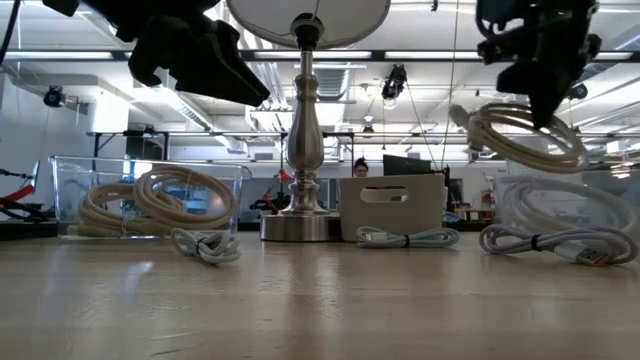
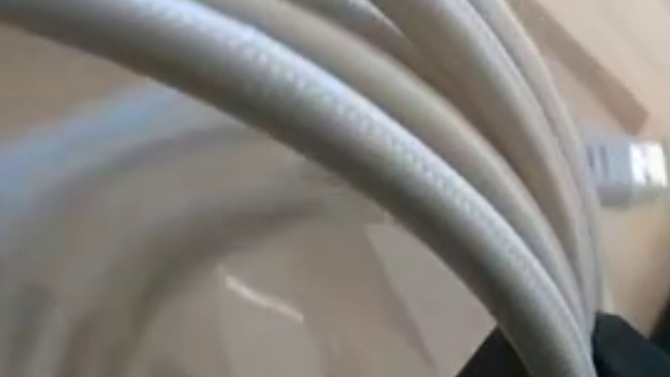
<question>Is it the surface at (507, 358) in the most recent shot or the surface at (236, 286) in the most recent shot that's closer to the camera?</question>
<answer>surface at (507, 358) in the most recent shot</answer>
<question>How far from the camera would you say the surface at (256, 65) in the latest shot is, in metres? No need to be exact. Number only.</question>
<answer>0.07</answer>
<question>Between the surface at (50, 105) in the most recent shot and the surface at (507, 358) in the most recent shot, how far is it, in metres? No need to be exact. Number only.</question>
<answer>0.18</answer>
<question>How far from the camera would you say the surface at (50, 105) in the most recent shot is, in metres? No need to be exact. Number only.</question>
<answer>0.24</answer>
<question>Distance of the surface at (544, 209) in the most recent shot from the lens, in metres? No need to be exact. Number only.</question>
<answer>0.09</answer>
